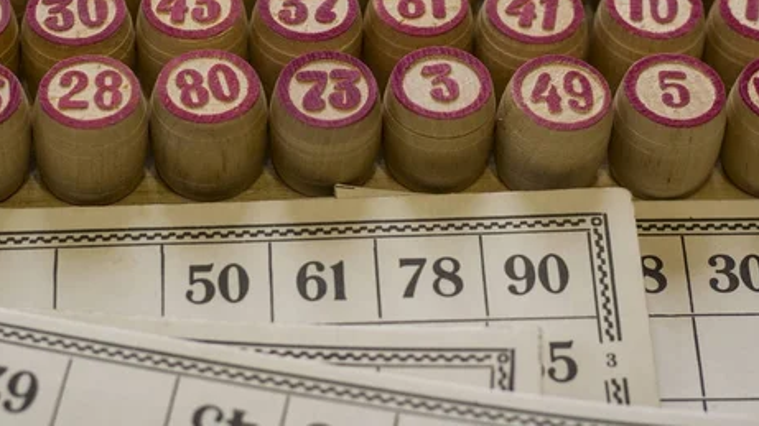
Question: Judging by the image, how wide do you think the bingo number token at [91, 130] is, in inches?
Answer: 0.7 inches.

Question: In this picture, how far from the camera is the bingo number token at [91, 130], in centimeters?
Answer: 35.9 centimeters.

